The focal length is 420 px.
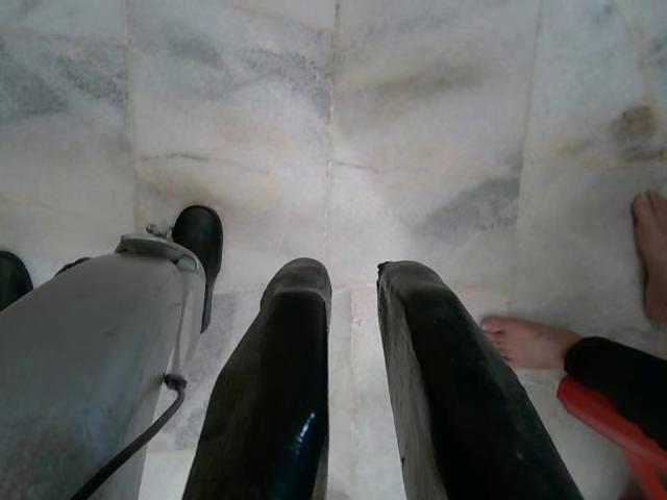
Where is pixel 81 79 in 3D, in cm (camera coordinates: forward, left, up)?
(57.8, 34.5, 23.0)

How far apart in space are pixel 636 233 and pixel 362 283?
1.627 ft

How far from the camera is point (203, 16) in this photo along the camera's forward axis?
0.58 m

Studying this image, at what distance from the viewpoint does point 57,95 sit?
578mm

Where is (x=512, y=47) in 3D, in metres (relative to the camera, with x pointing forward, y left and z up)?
(0.652, -0.284, 0.311)

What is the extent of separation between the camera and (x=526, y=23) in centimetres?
65.3

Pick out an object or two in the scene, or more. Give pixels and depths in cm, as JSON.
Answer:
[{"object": "marble floor", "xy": [344, 124], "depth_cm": 63.2}]

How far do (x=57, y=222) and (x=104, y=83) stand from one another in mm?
208

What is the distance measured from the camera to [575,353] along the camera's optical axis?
2.101 feet

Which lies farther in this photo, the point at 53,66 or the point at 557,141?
the point at 557,141

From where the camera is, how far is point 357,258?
2.183 feet

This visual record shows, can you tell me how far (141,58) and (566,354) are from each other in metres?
0.77

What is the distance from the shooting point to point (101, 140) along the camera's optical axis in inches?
23.34

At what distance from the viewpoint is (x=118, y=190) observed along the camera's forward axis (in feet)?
1.99

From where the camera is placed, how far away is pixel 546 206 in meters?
0.70

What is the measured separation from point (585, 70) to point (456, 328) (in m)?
0.79

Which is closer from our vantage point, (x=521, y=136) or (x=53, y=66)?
(x=53, y=66)
